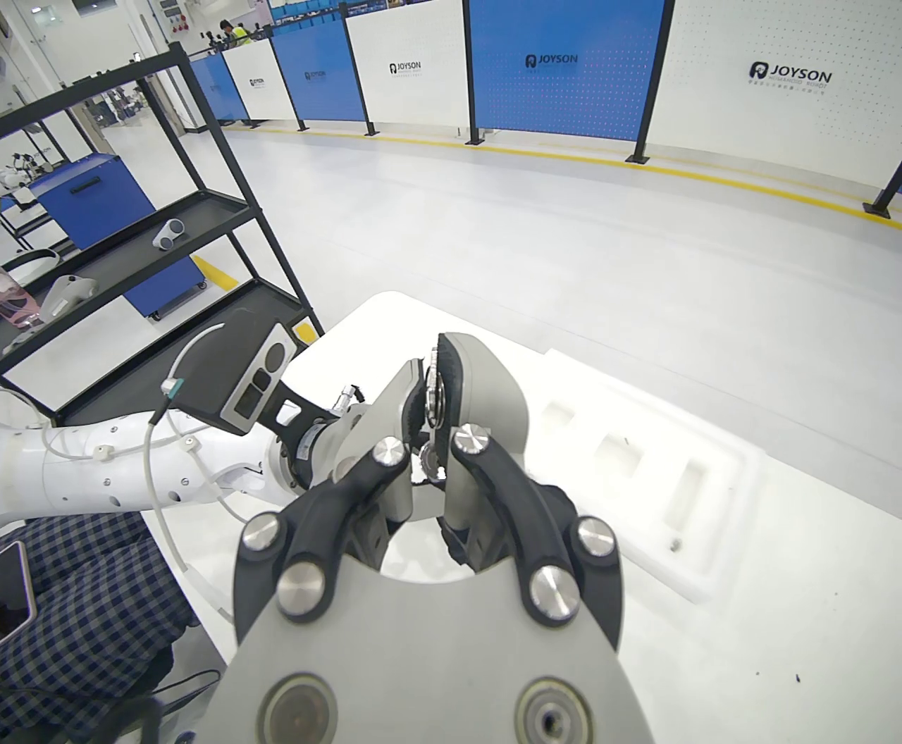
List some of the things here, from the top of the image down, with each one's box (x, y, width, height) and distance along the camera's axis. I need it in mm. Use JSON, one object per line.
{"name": "white barrier panel", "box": [347, 0, 122, 126], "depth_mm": 3188}
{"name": "blue barrier panel", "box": [470, 0, 194, 140], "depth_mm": 2506}
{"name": "blue barrier panel", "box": [273, 22, 91, 99], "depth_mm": 3716}
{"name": "white barrier panel", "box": [223, 40, 73, 80], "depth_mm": 4168}
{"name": "black metal shelf cart", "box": [0, 42, 323, 384], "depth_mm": 827}
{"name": "blue barrier panel", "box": [191, 54, 58, 66], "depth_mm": 4604}
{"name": "blue tool cabinet", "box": [30, 153, 174, 163], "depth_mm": 1485}
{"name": "white VR controller", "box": [152, 218, 33, 33], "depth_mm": 878}
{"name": "white foam tray", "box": [520, 349, 244, 253], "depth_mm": 392}

